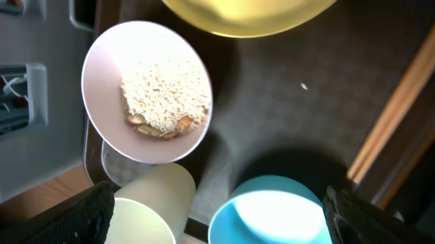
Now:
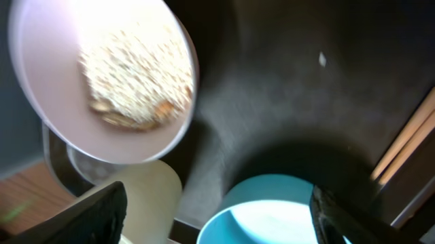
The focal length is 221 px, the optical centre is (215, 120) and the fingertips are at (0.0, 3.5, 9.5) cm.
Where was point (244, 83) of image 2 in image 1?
[246, 104]
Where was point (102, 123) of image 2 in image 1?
[136, 132]
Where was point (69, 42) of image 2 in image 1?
[115, 72]
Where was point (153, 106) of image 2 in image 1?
[177, 120]
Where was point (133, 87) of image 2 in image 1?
[162, 106]
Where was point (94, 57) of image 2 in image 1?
[134, 83]
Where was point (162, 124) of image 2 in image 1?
[182, 134]
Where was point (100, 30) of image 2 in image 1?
[139, 63]
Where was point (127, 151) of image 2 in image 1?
[155, 154]
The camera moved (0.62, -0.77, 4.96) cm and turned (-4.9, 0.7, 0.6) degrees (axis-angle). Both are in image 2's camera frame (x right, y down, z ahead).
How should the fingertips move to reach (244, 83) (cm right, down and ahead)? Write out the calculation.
Same point in image 1: (246, 104)
Lens distortion: small
Corrected for the turn = (246, 104) rotated by (4.9, -0.7, -0.6) degrees = (243, 85)
Parallax in y = 85 - 83 = 2 px, too small to triangulate
Estimated depth ≈ 16.1 cm
Right of the camera = (x - centre x) × depth / focal length = (244 - 215) × 16.1 / 221 = 2.1 cm
Down from the camera = (y - centre y) × depth / focal length = (83 - 120) × 16.1 / 221 = -2.7 cm
Offset = (right, down, depth) - fingertips = (2.1, -2.7, 16.1) - (0.0, 3.5, 9.5) = (2.1, -6.2, 6.6) cm
Would the fingertips close on that exact spot? no
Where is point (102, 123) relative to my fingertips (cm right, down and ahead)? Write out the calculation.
Same point in image 1: (136, 132)
Lens distortion: small
Corrected for the turn = (136, 132) rotated by (4.9, -0.7, -0.6) degrees = (133, 114)
Parallax in x = 133 - 102 = 31 px
Pixels from centre = 133 - 215 = -82 px
Depth = (focal length × move right - pixels from centre × move ahead) / parallax = (221 × 0.62 - (-82) × 4.96) / 31 = (137.02 - (-406.72)) / 31 = 543.74 / 31 = 17.5 cm
Right of the camera = (x - centre x) × depth / focal length = (102 - 215) × 17.5 / 221 = -8.9 cm
Down from the camera = (y - centre y) × depth / focal length = (123 - 120) × 17.5 / 221 = 0.2 cm
Offset = (right, down, depth) - fingertips = (-8.9, 0.2, 17.5) - (0.0, 3.5, 9.5) = (-8.9, -3.3, 8.0) cm
Would the fingertips close on that exact spot? no
